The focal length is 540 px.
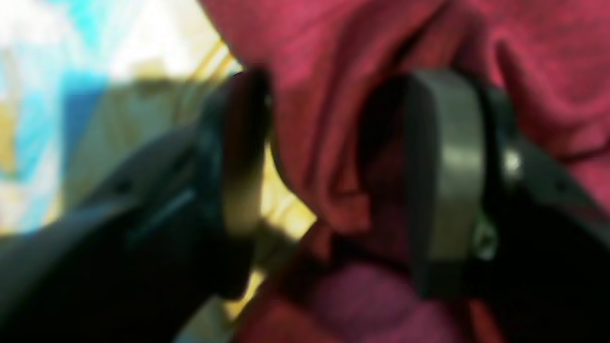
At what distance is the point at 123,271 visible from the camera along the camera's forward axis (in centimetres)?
8.0

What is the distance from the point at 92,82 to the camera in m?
0.117

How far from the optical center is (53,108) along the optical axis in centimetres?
11.5

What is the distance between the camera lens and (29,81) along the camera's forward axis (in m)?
0.114

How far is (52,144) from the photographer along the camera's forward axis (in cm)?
11.5
